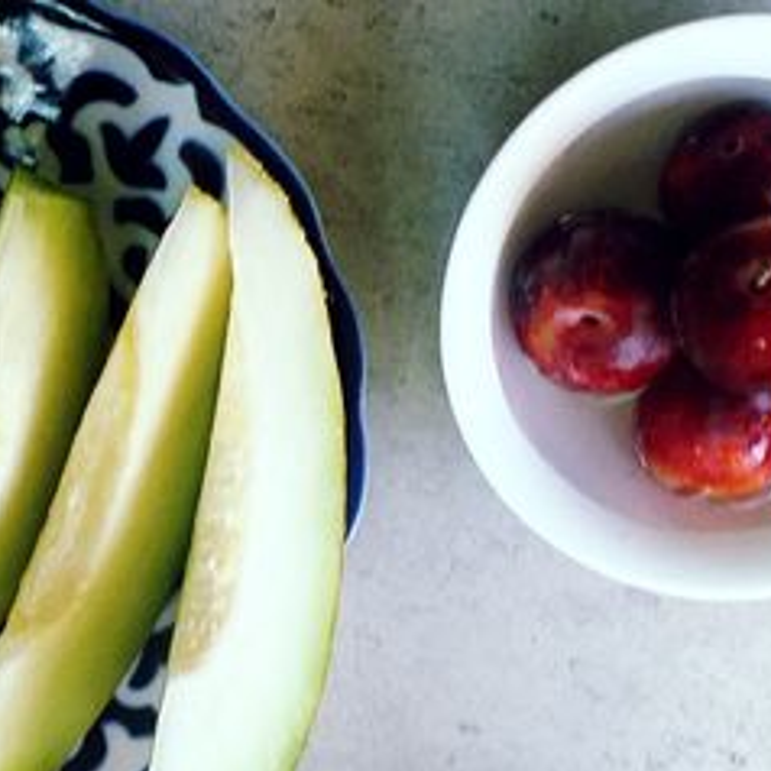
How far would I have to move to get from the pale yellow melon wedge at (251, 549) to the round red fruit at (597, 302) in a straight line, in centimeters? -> 10.4 centimeters.
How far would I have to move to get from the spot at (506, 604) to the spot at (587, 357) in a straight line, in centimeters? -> 9.3 centimeters.
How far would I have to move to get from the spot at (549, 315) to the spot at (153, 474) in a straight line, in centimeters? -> 10.3 centimeters.
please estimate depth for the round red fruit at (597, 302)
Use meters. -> 0.809 meters.
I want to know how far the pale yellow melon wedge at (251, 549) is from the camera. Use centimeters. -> 79.2 centimeters.
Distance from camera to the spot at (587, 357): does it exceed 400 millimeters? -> Yep.
